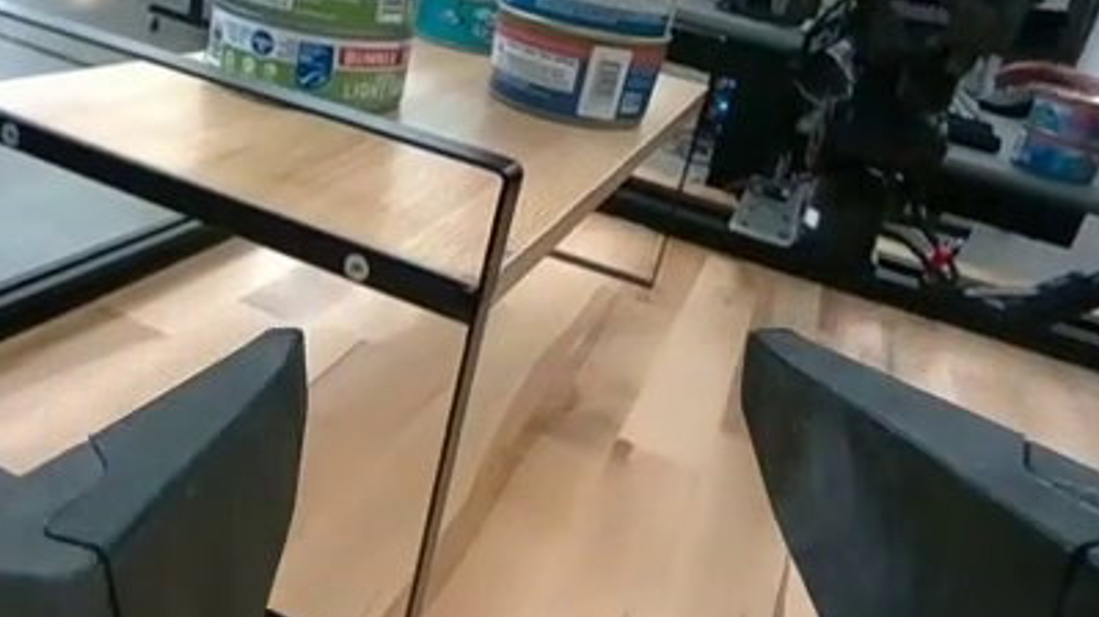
Is the blue-and-red-labelled tin near <571, 75> narrower than 6 cm or not? (yes/no) -> yes
what's the camera-frame offset from the teal tin near <455, 6> to the blue-and-red-labelled tin near <571, 75> (left/right, up/down, forward/back)? -> 5.0 cm right / 6.1 cm down / 13.4 cm back
